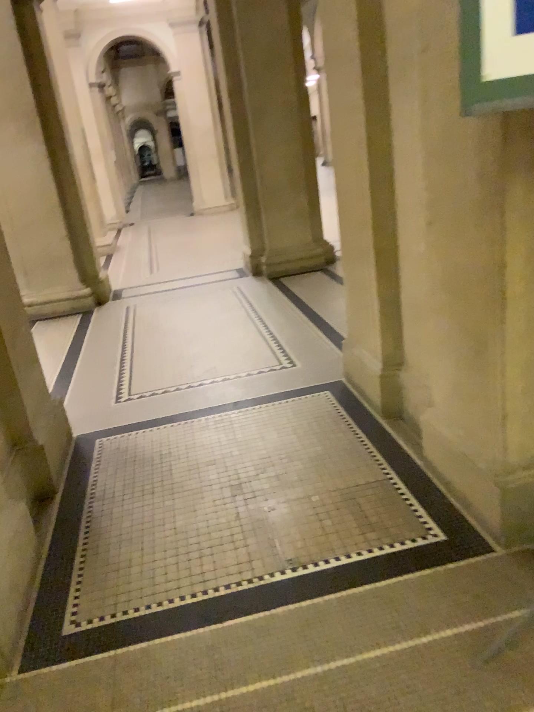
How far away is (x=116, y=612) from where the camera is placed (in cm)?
199

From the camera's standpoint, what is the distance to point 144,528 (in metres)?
2.42

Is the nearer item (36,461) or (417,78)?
(417,78)

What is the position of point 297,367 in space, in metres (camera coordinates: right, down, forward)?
(0.21, 0.13, 3.92)

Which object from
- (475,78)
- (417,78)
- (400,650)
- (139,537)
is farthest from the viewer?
(139,537)

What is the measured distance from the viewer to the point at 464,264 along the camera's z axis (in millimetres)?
1963

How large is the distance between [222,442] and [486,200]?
1822 millimetres

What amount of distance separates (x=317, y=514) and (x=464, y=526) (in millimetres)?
559

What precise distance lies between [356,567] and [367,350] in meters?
1.41

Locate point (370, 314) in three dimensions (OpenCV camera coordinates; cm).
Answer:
(55, -18, 312)

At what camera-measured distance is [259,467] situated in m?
2.77

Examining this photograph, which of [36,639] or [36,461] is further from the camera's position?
[36,461]

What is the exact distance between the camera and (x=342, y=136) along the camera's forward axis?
2830 millimetres

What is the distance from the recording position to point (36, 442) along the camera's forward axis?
9.10ft

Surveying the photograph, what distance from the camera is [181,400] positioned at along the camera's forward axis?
364cm

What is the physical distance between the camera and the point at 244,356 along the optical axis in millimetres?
4238

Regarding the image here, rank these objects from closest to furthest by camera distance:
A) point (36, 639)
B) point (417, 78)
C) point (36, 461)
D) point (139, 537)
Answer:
point (36, 639) < point (417, 78) < point (139, 537) < point (36, 461)

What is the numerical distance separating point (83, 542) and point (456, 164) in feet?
6.54

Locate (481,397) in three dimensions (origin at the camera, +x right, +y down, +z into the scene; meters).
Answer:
(0.73, 0.17, 2.01)

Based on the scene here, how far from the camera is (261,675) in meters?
1.67

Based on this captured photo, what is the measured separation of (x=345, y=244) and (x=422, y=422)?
1.00 meters

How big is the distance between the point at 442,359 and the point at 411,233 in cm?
59
